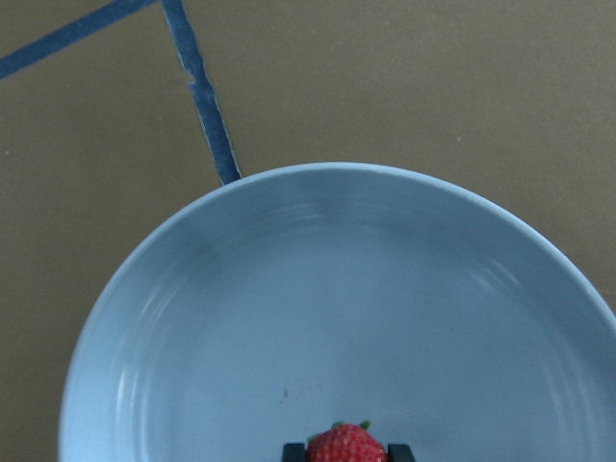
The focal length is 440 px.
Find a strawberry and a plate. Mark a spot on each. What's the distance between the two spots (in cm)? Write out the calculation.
Strawberry: at (345, 443), depth ≈ 14.2 cm
Plate: at (313, 295), depth ≈ 17.2 cm
Difference across the image ≈ 4.3 cm
Depth difference = 17.2 - 14.2 = 3.0 cm
Total distance = sqrt(difference across the image^2 + depth difference^2) = sqrt(4.3^2 + 3.0^2) = 5.2 cm
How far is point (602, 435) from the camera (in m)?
0.144
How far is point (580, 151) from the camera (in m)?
0.161
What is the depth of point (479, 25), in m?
0.170
